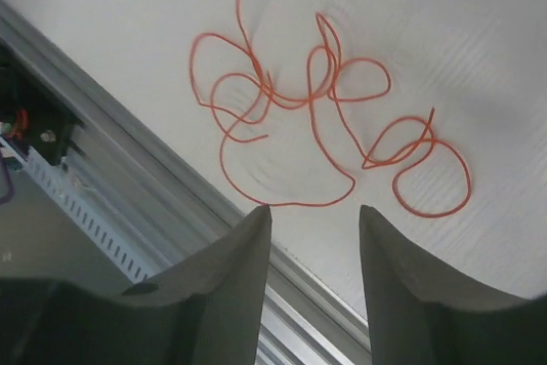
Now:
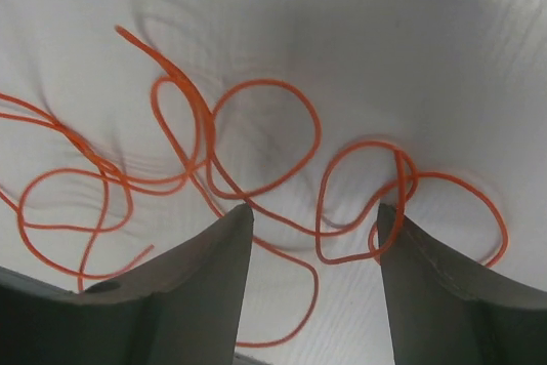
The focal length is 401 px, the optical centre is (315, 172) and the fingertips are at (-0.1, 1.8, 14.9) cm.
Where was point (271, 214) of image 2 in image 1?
[345, 141]
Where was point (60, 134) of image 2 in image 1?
[249, 59]
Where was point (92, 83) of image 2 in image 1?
[281, 38]
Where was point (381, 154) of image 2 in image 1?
[419, 125]
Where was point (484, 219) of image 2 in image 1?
[460, 181]
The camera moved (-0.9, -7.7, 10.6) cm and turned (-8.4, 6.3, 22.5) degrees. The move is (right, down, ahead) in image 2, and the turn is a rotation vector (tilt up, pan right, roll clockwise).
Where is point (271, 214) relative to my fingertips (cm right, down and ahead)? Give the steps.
Match in image 1: (345, 141)
Lens distortion: small
Corrected for the turn = (345, 141) rotated by (8.4, -6.3, -22.5) degrees = (276, 81)
Disparity in y = 81 - 214 = -133 px
Pixels from centre = 81 - 172 = -91 px
Depth = (focal length * move down - pixels from centre * move ahead) / disparity = (401 * (-7.7) - (-91) * 10.6) / (-133) = (-3087.7 - (-964.6)) / (-133) = -2123.1 / (-133) = 16.0 cm
Right of the camera = (x - centre x) * depth / focal length = (271 - 315) * 16.0 / 401 = -1.8 cm
Down from the camera = (y - centre y) * depth / focal length = (214 - 172) * 16.0 / 401 = 1.7 cm
From the fingertips = (right, down, depth) - fingertips = (-1.8, 1.7, 16.0) - (-0.1, 1.8, 14.9) = (-1.7, -0.1, 1.1) cm
Between the fingers? maybe
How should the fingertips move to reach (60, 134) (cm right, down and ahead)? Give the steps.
Match in image 1: (249, 59)
Lens distortion: small
Corrected for the turn = (249, 59) rotated by (8.4, -6.3, -22.5) degrees = (145, 36)
Disparity in y = 36 - 134 = -98 px
Pixels from centre = 36 - 172 = -136 px
Depth = (focal length * move down - pixels from centre * move ahead) / disparity = (401 * (-7.7) - (-136) * 10.6) / (-98) = (-3087.7 - (-1441.6)) / (-98) = -1646.1 / (-98) = 16.8 cm
Right of the camera = (x - centre x) * depth / focal length = (60 - 315) * 16.8 / 401 = -10.7 cm
Down from the camera = (y - centre y) * depth / focal length = (134 - 172) * 16.8 / 401 = -1.6 cm
From the fingertips = (right, down, depth) - fingertips = (-10.7, -1.6, 16.8) - (-0.1, 1.8, 14.9) = (-10.6, -3.4, 1.9) cm
Between the fingers? no
